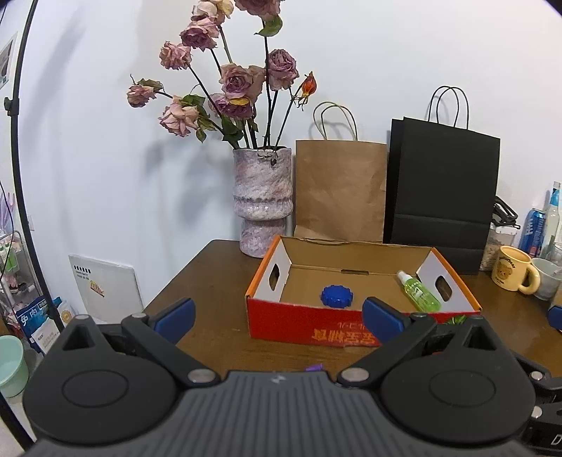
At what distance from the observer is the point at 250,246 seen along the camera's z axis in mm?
592

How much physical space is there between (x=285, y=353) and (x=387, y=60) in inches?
25.46

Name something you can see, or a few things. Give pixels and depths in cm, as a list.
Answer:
- black paper bag [446, 190]: 47.0 cm
- green spray bottle [420, 292]: 40.2 cm
- blue ridged cap [336, 296]: 42.0 cm
- brown paper bag [339, 190]: 55.9 cm
- open cardboard box [302, 322]: 32.1 cm
- brown wooden table [211, 281]: 49.4 cm

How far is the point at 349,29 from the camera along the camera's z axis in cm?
47.2

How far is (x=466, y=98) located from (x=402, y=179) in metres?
0.263

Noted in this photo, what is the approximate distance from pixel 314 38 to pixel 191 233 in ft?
2.072

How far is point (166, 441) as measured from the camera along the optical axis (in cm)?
3.5

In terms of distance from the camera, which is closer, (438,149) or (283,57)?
(283,57)

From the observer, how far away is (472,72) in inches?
17.33

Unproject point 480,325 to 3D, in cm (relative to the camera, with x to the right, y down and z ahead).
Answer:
(8.0, 3.6, 7.7)

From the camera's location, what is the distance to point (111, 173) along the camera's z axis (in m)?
0.717

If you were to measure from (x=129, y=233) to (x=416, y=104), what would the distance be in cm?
93.5

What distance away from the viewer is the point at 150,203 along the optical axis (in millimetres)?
731

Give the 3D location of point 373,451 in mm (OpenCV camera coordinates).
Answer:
(18, 40, 34)

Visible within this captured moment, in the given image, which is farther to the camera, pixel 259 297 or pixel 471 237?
pixel 471 237

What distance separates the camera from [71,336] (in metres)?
0.067

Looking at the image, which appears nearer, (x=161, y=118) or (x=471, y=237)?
(x=161, y=118)

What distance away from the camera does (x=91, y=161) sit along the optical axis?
28.12 inches
